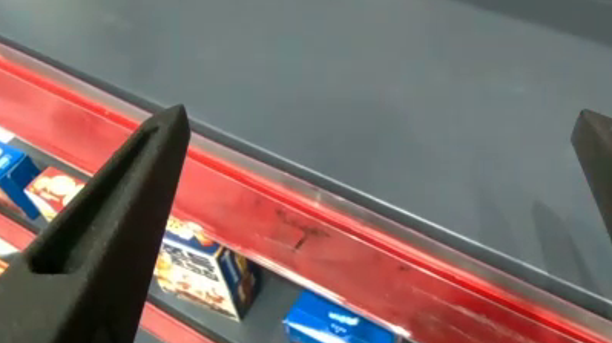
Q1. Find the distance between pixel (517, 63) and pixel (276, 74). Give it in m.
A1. About 0.089 m.

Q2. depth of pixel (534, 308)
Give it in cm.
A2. 13.7 cm.

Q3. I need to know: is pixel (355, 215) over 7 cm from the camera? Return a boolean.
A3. True

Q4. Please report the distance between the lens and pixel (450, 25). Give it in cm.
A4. Looks like 18.9 cm.

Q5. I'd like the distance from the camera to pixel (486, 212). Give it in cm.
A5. Estimated at 15.0 cm.

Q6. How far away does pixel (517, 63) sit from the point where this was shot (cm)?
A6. Somewhere near 17.8 cm.

